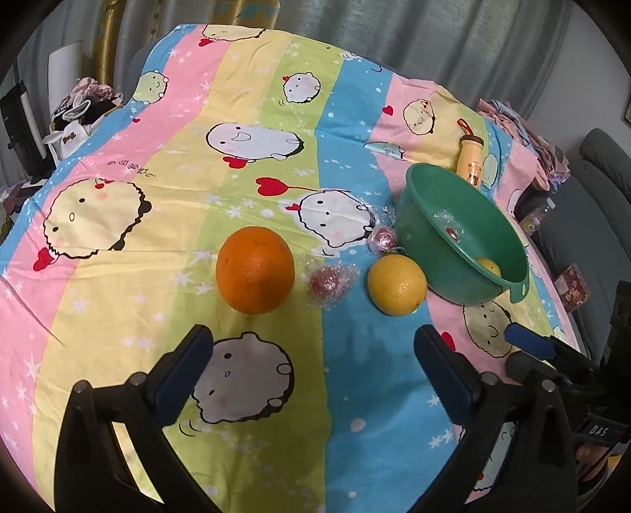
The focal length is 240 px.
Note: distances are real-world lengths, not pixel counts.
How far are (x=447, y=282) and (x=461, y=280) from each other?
1.6 cm

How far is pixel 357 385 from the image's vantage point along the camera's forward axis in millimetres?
162

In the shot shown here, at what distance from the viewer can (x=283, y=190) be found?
28.8 cm

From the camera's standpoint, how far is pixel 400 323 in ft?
0.691

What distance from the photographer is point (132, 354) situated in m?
0.127

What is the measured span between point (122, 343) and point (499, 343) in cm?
38.2

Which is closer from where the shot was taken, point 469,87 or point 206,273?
point 206,273

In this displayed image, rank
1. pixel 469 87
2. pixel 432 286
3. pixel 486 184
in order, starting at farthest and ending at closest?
pixel 469 87 > pixel 486 184 > pixel 432 286

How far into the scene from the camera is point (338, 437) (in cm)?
12.9

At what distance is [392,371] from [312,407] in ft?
0.242

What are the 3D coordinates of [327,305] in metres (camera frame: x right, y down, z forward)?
(0.009, 0.040, 0.200)

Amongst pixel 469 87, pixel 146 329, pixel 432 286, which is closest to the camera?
pixel 146 329

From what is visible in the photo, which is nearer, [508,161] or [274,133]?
[274,133]

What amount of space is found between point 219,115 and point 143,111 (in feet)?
0.545

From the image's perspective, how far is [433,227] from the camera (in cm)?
20.6

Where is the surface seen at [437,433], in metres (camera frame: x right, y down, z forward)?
(0.098, 0.143, 0.140)

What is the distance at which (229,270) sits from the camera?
15.3 cm

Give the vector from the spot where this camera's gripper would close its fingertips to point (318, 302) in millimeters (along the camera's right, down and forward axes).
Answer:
(2, 1, 67)

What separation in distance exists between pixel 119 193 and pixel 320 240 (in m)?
0.244

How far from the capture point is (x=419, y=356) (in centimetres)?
9.9

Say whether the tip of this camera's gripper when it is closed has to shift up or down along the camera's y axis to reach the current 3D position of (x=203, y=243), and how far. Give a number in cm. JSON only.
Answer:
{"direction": "up", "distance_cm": 4.9}

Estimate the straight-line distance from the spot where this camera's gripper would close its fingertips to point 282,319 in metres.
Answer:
0.062

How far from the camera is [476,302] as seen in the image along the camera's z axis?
0.227m

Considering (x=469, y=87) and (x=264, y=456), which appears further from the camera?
(x=469, y=87)

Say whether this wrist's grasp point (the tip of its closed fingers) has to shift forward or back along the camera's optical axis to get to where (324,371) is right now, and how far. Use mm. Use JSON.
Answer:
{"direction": "forward", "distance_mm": 34}

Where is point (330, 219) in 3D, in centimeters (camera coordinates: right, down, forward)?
(1.6, -4.4, 27.6)

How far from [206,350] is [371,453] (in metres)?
0.133
